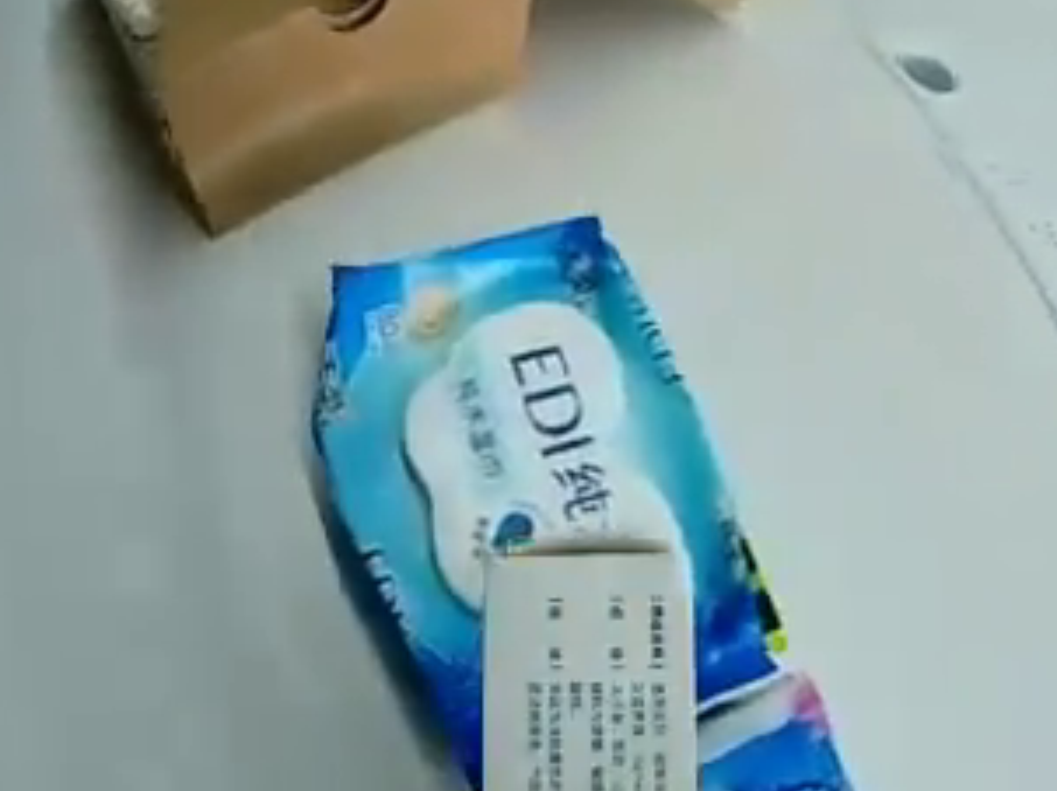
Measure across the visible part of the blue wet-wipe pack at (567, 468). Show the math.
True size ≈ 11.4 cm
Edges: (354, 542), (698, 424)
Size in the image = √((698 - 354)² + (542 - 424)²) = 364 px
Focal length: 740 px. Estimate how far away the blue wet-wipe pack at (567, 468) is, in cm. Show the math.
Depth = focal length · true size / size in the image = 740 · 11.4 / 364 = 23.2 cm
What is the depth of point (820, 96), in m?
0.347
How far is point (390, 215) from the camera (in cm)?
28.3
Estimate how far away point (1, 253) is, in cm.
25.0
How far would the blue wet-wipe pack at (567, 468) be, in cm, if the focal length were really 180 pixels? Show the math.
Depth = focal length · true size / size in the image = 180 · 11.4 / 364 = 5.6 cm
